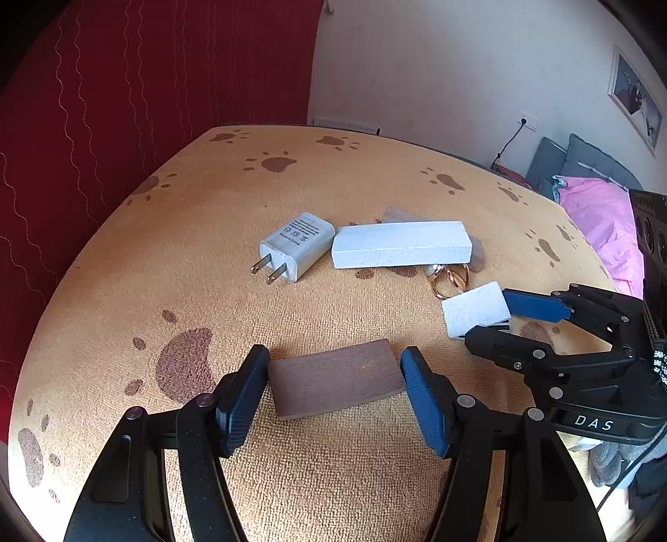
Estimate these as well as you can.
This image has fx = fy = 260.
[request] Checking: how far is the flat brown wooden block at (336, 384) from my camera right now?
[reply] 10.7 centimeters
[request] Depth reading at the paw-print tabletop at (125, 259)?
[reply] 15.0 centimeters
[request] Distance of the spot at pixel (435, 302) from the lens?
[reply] 16.4 centimeters
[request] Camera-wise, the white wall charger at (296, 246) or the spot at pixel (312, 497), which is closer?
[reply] the spot at pixel (312, 497)
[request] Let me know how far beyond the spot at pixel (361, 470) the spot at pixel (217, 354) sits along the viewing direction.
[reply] 2.7 centimeters
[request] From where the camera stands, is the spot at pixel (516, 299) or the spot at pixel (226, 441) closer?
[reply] the spot at pixel (226, 441)
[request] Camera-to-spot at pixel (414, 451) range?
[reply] 10.2 centimeters
